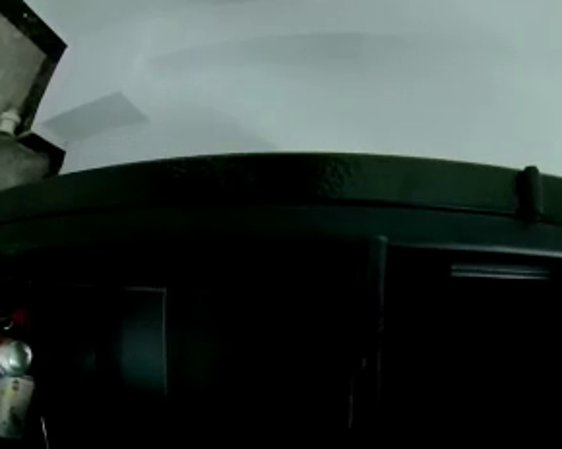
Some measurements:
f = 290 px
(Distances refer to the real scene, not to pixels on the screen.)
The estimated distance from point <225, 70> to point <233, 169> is 62.8 centimeters.
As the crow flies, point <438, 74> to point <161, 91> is 61.2 centimeters.
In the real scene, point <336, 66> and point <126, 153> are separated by 49.3 centimeters, point to point.
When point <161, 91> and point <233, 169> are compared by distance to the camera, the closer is point <233, 169>.
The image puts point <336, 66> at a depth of 60.0 centimeters.
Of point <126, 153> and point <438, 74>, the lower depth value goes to point <438, 74>.
